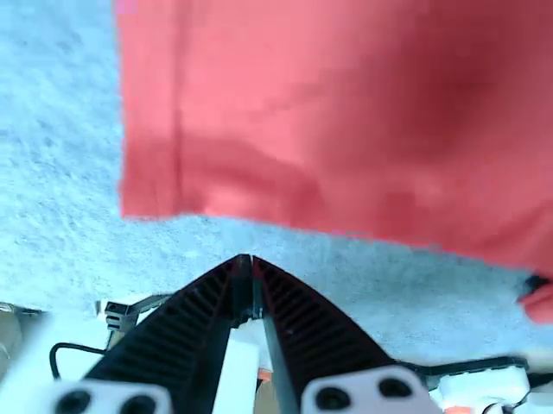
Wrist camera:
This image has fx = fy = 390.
pixel (x=308, y=381) z-depth: 0.079m
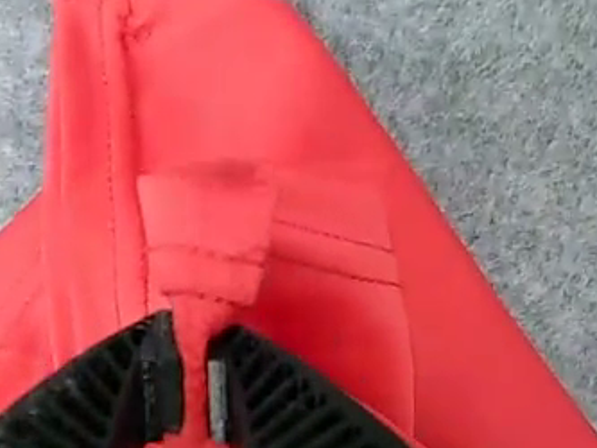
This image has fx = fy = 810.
pixel (x=189, y=271) z-depth: 0.134m
